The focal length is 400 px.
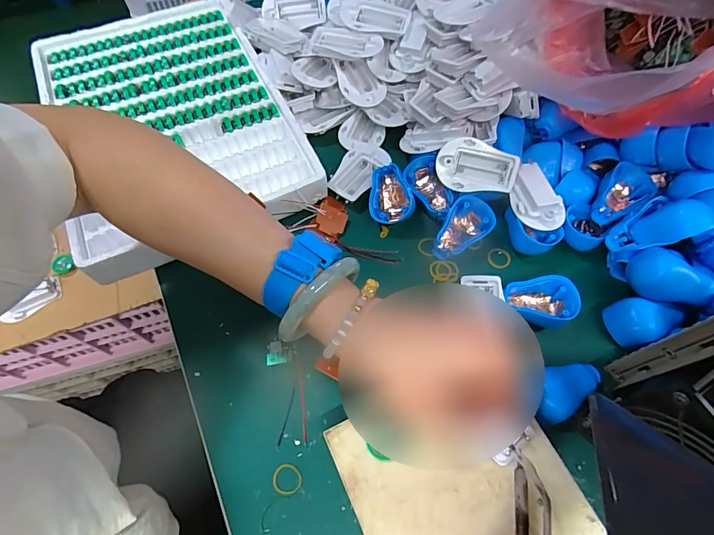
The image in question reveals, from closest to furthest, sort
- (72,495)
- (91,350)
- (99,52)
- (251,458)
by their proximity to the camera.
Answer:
(72,495) → (251,458) → (99,52) → (91,350)

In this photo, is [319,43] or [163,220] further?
[319,43]

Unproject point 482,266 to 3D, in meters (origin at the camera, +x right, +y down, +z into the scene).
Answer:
(0.129, -0.001, 0.416)

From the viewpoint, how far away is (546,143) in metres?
0.44

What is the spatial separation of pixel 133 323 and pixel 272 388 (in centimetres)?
49.2

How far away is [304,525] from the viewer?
31.1 cm

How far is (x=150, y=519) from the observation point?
0.27m

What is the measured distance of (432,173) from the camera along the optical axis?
44.6 cm

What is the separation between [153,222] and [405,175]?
0.878ft

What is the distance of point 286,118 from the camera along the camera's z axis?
0.46 m

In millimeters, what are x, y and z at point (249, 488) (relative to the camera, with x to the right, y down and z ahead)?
(-85, 175, 319)

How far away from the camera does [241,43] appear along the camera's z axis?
20.29 inches

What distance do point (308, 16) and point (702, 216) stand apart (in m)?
0.48

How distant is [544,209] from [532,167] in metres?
0.05

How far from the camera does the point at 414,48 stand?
0.46 metres

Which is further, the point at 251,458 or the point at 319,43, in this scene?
the point at 319,43

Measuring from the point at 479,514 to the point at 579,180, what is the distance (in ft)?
1.09

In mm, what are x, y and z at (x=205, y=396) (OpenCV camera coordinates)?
(-132, 113, 354)

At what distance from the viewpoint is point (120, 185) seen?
24.5cm

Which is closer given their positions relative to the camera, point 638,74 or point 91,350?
point 638,74

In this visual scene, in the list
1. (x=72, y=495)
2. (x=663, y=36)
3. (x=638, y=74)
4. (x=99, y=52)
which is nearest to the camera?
(x=72, y=495)

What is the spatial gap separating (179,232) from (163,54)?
375 mm

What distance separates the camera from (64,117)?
25.6cm
